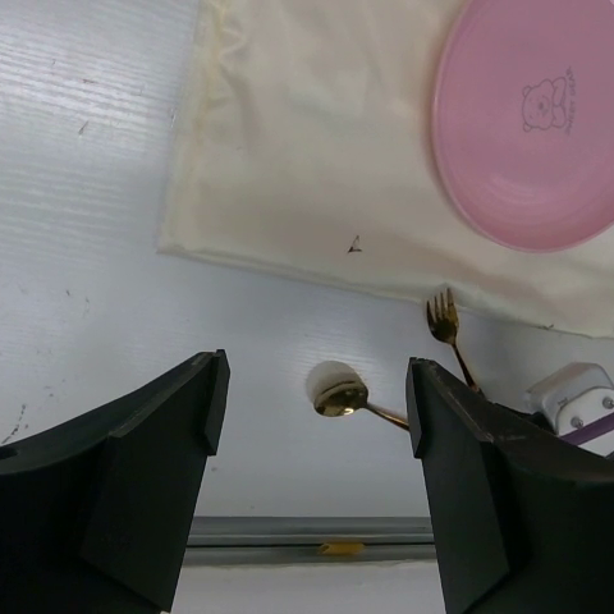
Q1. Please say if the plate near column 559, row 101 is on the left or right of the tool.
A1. That's right.

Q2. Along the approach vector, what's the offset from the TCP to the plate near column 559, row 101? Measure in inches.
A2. Approx. 10.1 inches.

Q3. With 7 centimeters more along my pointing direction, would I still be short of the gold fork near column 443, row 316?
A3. Yes.

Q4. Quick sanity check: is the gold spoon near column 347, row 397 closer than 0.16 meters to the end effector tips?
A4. No.

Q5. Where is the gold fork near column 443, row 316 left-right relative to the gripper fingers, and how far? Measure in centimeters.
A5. Estimate: 8.8 centimeters right.

